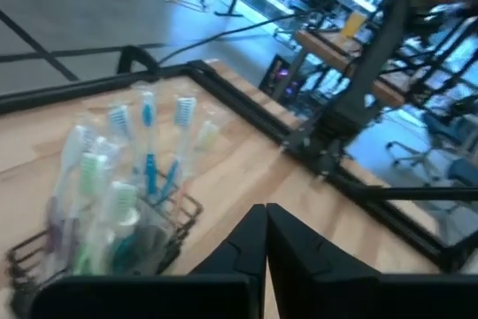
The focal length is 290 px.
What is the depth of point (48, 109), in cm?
44.4
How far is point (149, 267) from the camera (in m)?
0.247
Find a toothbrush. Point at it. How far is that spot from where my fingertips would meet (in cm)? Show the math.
Where the fingertips would meet: at (268, 212), depth ~ 11.0 cm
Toothbrush: at (185, 102), depth ~ 27.7 cm
Forward = object depth - fingertip depth = 27.7 - 11.0 = 16.7 cm
Right of the fingertips ~ -6.4 cm
Down from the fingertips ~ -7.7 cm
Total distance = sqrt(forward**2 + right**2 + down**2) = sqrt(16.7**2 + (-6.4)**2 + (-7.7)**2) = 19.5 cm
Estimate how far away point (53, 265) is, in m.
0.215
